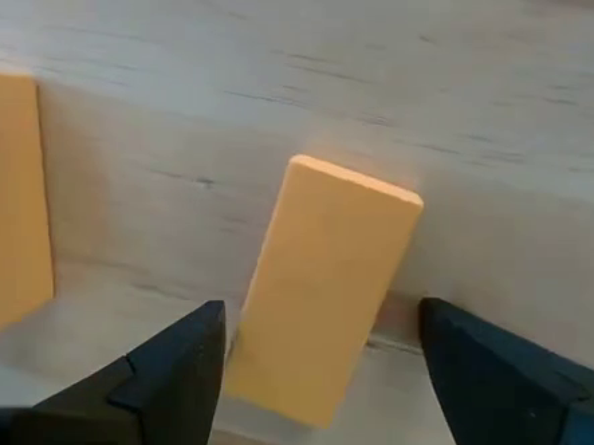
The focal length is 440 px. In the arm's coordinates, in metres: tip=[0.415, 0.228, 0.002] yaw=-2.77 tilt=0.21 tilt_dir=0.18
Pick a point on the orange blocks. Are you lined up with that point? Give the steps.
Orange blocks: at (322, 290)
Spot straight below the gripper: (329, 317)
Gap right in the picture ~ -0.001 m
Gap up in the picture ~ 0.011 m
Picture right, in the arm's axes = (cos(yaw), sin(yaw)) = (cos(-2.77), sin(-2.77)) = (-0.932, -0.363)
Picture up, in the arm's axes = (-sin(yaw), cos(yaw)) = (0.363, -0.932)
Move = gap right * picture right + gap up * picture up = -0.001 * (-0.932, -0.363) + 0.011 * (0.363, -0.932) = (0.005, -0.010) m
Target = tip + move = (0.415, 0.228) + (0.005, -0.010) = (0.420, 0.218) m
Length of the move = sqrt(0.005**2 + (-0.010)**2) = 0.011 m
Lined up (within 0.02 m)? 0.011 < 0.02, so yes
